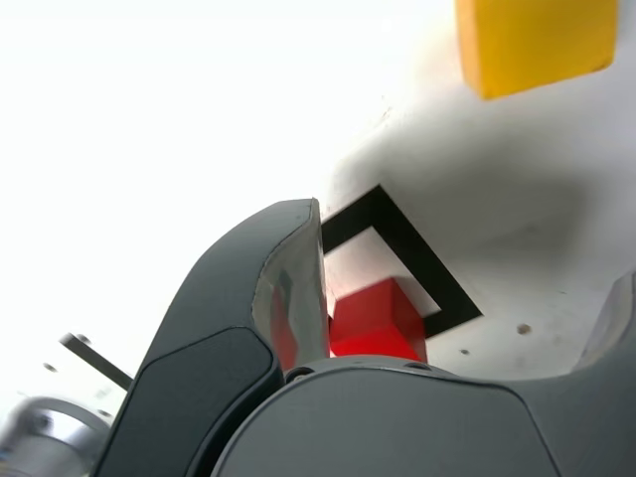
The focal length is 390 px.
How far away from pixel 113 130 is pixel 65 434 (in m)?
0.307

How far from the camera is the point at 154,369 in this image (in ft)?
0.228

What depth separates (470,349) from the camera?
9.78 inches

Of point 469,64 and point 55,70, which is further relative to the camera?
point 55,70

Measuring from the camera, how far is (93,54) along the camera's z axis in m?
0.188

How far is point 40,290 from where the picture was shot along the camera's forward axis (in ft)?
0.937

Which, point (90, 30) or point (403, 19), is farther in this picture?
point (90, 30)

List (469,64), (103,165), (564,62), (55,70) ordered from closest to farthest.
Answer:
(564,62) → (469,64) → (55,70) → (103,165)

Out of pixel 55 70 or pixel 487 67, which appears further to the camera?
pixel 55 70

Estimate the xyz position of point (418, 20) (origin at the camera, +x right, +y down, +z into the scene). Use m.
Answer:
(0.043, -0.091, 0.160)

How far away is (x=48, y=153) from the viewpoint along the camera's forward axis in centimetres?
22.2

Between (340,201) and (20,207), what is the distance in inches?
8.12

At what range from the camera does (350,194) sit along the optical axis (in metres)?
0.206

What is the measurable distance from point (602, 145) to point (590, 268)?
0.069 m

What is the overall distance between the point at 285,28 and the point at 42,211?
193mm

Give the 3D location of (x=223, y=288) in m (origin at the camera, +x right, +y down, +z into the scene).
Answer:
(-0.020, 0.011, 0.084)

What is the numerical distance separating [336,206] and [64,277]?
205 mm

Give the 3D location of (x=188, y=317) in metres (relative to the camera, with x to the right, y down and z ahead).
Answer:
(-0.026, 0.016, 0.079)

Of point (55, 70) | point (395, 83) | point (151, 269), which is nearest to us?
point (395, 83)

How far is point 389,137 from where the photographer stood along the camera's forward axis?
187mm

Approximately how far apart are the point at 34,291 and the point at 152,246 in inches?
4.68

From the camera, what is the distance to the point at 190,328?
0.076m

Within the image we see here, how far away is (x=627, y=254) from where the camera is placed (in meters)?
0.198
